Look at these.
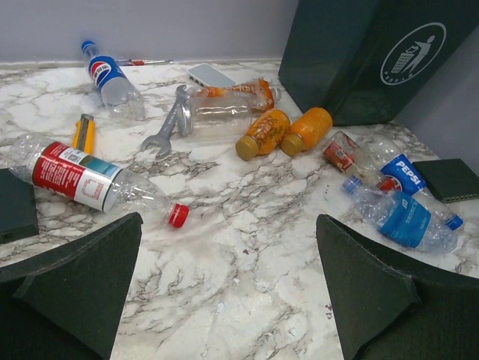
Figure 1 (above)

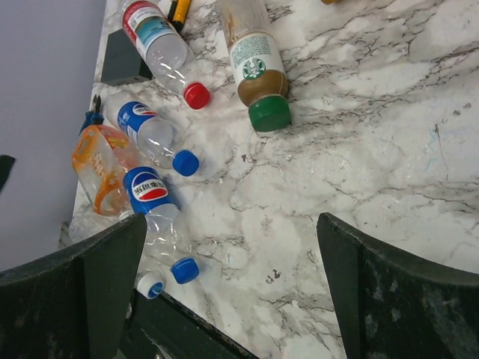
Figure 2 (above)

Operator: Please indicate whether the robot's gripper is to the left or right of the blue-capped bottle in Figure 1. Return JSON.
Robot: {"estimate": "right"}
